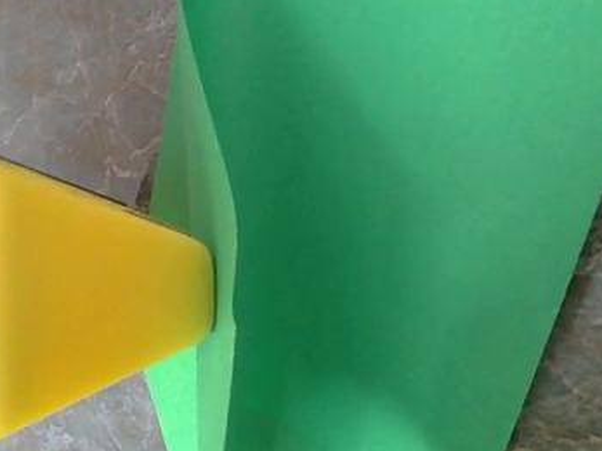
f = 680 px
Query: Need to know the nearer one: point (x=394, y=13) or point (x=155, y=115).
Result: point (x=394, y=13)
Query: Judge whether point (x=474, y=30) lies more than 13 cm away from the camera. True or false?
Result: false
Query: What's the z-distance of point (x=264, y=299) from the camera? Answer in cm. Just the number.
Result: 12.1
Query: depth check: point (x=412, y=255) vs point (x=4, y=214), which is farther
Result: point (x=412, y=255)
